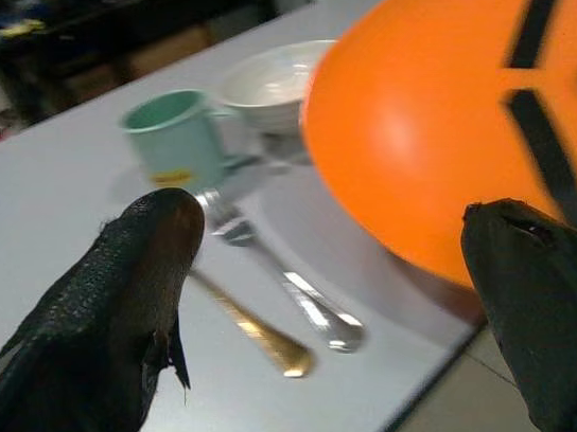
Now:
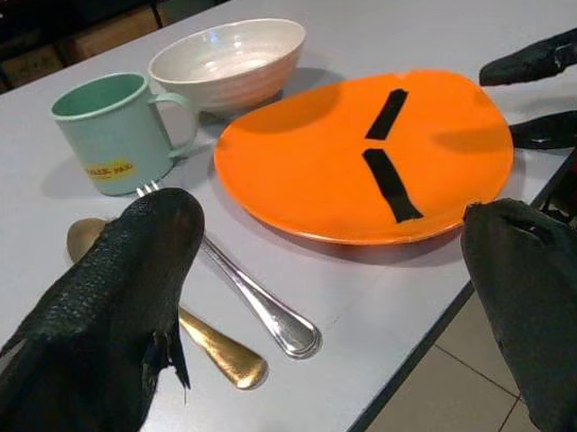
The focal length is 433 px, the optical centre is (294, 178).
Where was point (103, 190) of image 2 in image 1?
hidden
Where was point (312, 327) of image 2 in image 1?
[357, 324]
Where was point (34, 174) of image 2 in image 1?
[102, 181]
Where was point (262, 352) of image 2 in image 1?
[311, 345]
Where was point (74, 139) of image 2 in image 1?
[141, 150]
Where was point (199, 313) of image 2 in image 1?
[252, 309]
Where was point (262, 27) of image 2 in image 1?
[310, 44]
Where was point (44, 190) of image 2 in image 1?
[110, 196]
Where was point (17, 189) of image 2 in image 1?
[87, 194]
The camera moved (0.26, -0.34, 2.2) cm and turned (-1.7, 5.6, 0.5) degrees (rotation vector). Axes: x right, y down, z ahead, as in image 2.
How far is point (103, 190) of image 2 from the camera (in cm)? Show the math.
In image 1: hidden, so can't triangulate
Depth by eye ≈ 37.7 cm
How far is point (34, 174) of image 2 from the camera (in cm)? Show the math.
In image 1: (102, 181)
Lens distortion: small
Without the rotation = (102, 181) rotated by (1.7, -5.6, -0.5) degrees = (49, 170)
Shift in x = 49 - 34 = 15 px
Pixels from centre = 49 - 294 = -245 px
Depth = (focal length * move right - pixels from centre * move ahead) / shift = (433 * 0.26 - (-245) * 2.2) / 15 = (112.58 - (-539)) / 15 = 651.58 / 15 = 43.4 cm
